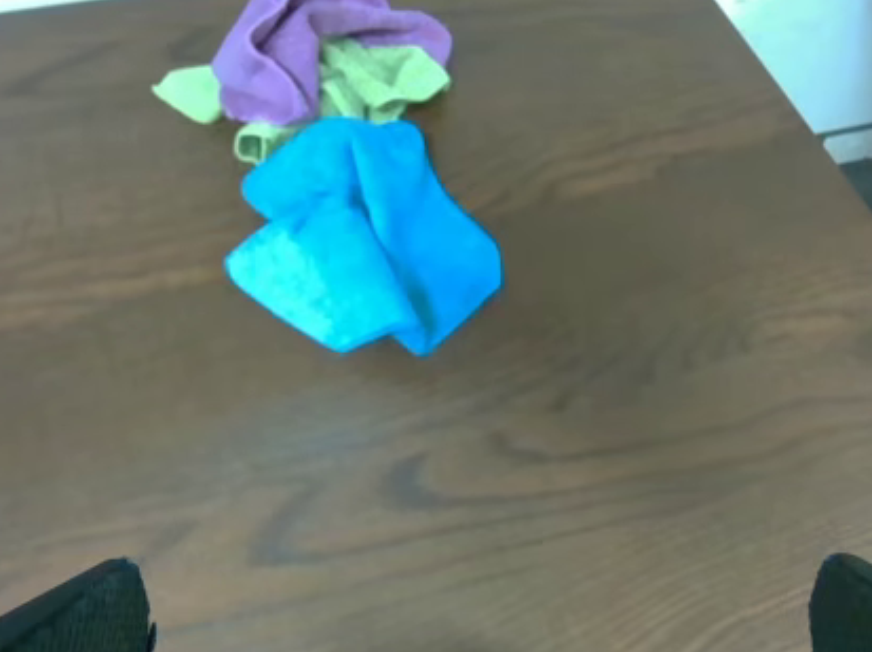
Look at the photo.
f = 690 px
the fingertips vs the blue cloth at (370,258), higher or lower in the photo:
lower
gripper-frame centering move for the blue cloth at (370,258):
left by 0.071 meters, then down by 0.065 meters
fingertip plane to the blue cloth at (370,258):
0.392 meters
